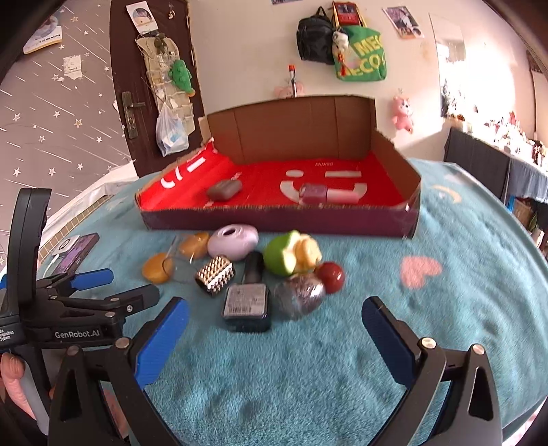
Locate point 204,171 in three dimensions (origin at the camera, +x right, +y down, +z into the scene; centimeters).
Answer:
(-14.1, -13.4, 39.0)

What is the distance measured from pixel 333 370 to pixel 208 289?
11.7 cm

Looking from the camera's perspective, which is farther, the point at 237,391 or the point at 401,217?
the point at 401,217

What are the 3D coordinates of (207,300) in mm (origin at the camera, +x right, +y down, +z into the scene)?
(-59, 54, 173)

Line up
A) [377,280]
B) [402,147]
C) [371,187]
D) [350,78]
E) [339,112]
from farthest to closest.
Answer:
[402,147]
[350,78]
[339,112]
[371,187]
[377,280]

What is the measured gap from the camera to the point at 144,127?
83.1 centimetres

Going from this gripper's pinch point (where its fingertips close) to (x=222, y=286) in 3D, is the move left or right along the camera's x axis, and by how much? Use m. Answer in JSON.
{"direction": "left", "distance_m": 0.047}

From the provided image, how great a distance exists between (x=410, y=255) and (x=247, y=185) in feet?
0.892

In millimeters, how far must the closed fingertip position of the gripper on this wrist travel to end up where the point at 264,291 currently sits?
24

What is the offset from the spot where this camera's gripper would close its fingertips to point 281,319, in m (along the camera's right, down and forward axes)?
(0.004, 0.024, 0.021)

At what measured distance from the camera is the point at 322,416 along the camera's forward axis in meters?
0.087

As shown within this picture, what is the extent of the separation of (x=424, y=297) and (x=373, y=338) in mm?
89

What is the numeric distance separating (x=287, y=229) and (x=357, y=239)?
76 mm

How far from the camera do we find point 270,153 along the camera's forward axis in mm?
433

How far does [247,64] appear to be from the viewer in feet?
3.467

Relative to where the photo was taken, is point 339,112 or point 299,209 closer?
point 299,209

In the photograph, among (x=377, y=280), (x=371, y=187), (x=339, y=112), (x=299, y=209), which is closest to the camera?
(x=377, y=280)

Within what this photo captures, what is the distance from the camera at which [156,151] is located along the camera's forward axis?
0.954m

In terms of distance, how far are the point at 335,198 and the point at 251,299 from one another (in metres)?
0.171

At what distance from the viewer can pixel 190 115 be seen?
114.3 cm

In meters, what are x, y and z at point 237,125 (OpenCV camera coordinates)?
(-0.080, -0.247, 0.406)

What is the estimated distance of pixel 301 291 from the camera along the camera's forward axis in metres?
0.142

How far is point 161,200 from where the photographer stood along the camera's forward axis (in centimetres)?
30.3

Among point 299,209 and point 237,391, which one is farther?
point 299,209

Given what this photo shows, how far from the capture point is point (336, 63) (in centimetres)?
87.8

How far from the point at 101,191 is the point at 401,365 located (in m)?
0.943

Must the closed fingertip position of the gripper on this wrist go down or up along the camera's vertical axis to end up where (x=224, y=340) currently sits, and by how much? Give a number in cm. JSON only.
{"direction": "down", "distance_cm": 3.9}
